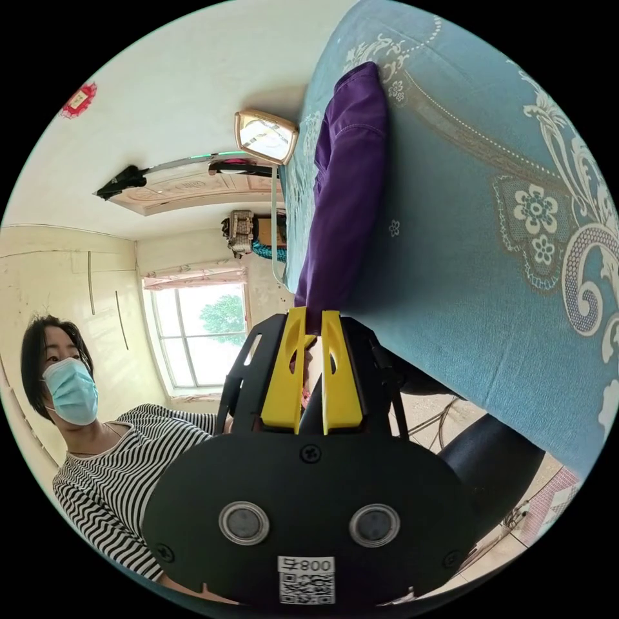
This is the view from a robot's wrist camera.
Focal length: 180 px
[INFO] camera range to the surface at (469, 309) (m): 0.1
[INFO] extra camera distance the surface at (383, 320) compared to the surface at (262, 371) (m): 0.1
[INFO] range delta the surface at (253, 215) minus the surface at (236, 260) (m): -0.6
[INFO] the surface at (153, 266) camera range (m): 2.0
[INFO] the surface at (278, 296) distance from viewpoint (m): 2.6
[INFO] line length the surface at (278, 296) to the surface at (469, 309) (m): 2.6
